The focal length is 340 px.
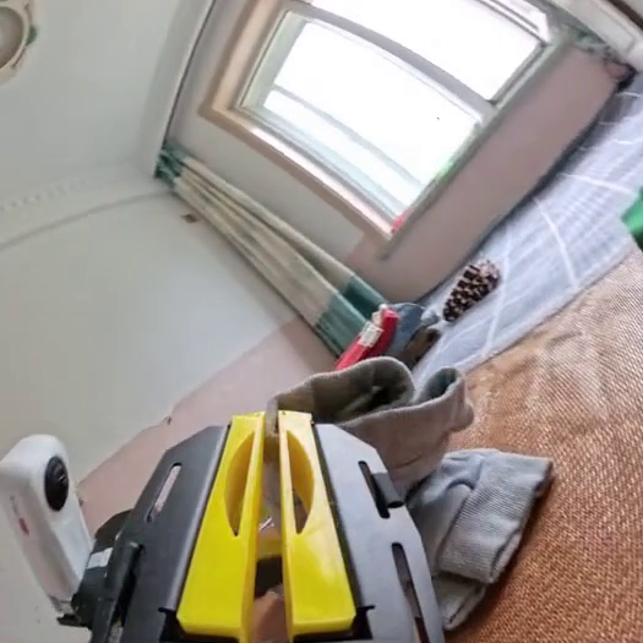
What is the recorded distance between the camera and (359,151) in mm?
2319

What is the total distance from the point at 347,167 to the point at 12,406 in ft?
7.960

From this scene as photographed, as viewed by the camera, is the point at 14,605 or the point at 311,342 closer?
the point at 14,605

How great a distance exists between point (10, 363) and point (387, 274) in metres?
2.234

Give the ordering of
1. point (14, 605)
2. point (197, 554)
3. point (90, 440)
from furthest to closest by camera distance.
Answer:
point (90, 440) → point (14, 605) → point (197, 554)

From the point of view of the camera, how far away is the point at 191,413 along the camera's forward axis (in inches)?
62.33

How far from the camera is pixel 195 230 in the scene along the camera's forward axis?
100.49 inches

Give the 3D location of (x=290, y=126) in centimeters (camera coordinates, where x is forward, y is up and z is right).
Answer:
(244.0, 145.7, -19.0)

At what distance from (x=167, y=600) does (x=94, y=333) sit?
1.954 metres

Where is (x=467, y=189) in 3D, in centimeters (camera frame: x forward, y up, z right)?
(190.6, 79.4, 83.0)

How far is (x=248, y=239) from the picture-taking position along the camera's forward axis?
2.485 metres

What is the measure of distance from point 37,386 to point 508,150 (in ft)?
8.839

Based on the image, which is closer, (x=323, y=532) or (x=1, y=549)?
(x=323, y=532)

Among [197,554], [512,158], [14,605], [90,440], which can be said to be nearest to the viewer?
[197,554]

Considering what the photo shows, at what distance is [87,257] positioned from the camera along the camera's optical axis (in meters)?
1.935

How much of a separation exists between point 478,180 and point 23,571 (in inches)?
113.13

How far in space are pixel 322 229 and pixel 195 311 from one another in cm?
100.8

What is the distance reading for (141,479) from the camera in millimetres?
1243

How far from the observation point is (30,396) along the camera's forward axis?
1242mm

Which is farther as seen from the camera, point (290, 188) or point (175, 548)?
point (290, 188)

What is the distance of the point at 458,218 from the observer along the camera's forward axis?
6.490 feet

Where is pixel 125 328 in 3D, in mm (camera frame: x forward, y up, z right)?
(1721, 10, -1060)

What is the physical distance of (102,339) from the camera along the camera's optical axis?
161.2 centimetres
